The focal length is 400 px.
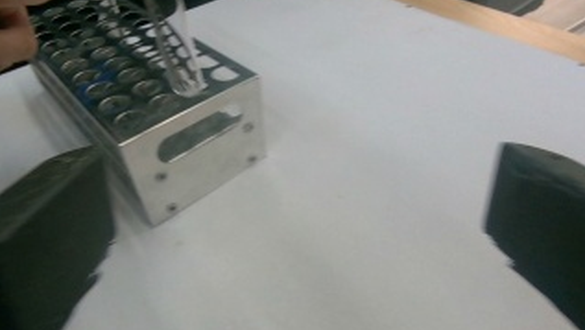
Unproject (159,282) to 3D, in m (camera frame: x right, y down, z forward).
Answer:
(-0.080, 0.071, 0.237)

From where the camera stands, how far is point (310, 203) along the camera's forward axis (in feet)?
0.913

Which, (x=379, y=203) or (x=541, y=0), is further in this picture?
(x=541, y=0)

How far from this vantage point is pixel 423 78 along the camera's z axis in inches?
15.09

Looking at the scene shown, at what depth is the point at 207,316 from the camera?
22.2cm

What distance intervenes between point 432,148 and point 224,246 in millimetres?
174

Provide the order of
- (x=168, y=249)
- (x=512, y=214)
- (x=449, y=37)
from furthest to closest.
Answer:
(x=449, y=37)
(x=168, y=249)
(x=512, y=214)

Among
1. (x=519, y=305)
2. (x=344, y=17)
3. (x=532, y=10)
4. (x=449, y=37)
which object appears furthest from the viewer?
(x=532, y=10)

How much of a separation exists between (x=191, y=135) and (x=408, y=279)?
0.526ft

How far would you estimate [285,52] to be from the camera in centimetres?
43.1

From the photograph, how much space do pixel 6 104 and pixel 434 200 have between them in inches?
15.79

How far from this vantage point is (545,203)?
0.244 feet

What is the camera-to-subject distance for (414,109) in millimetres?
350

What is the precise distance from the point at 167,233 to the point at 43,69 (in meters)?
0.174

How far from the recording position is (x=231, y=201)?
11.07 inches

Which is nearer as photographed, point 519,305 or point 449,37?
point 519,305

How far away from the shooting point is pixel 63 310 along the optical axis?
6.6 centimetres

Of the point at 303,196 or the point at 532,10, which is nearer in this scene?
the point at 303,196

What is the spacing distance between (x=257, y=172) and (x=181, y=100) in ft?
0.273

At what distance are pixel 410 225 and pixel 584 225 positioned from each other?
0.198 m

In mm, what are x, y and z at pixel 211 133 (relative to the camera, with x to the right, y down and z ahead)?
(-55, -21, 268)

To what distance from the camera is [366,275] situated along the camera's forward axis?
237mm

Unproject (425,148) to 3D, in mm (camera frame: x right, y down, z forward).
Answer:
(102, -13, 314)
